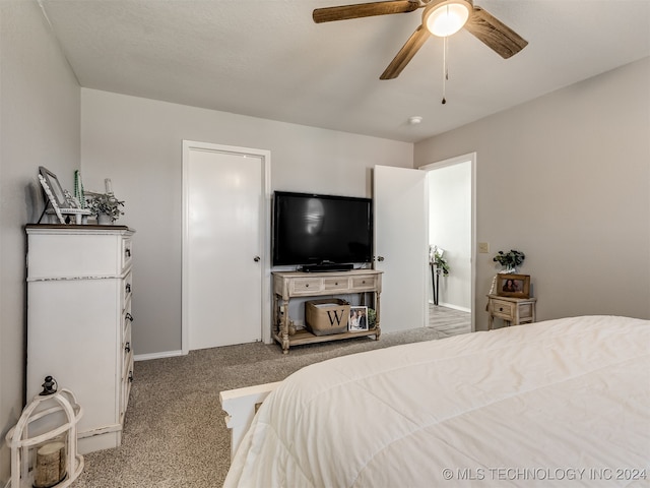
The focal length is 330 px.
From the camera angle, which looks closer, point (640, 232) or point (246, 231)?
point (640, 232)

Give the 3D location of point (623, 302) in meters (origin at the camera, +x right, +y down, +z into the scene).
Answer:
(2.20, 0.43, 2.40)

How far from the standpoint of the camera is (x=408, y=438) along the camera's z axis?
2.28ft

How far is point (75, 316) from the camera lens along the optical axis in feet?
5.54

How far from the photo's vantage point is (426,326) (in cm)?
426

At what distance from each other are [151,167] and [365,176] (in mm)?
2404

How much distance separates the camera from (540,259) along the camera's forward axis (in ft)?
9.75

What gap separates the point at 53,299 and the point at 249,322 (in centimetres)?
208

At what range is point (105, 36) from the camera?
211cm

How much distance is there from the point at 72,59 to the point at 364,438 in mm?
3117

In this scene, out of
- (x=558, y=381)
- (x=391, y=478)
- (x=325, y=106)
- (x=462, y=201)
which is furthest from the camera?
(x=462, y=201)

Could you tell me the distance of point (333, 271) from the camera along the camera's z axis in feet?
11.5

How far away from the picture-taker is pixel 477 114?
339 centimetres

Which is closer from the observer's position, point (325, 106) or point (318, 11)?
point (318, 11)

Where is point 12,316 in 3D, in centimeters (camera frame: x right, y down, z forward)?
(-144, 33, 150)

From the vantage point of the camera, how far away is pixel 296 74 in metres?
2.60

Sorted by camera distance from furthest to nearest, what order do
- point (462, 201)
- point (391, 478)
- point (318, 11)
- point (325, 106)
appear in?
point (462, 201)
point (325, 106)
point (318, 11)
point (391, 478)

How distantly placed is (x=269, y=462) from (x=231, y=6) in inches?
86.8

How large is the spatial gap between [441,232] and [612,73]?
12.8 feet

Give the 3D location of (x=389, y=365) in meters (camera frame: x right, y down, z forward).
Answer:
(0.21, 0.40, 1.07)

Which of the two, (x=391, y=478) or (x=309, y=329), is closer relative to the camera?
(x=391, y=478)

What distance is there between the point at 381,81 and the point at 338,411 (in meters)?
2.61

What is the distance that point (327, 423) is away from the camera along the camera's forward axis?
806 millimetres
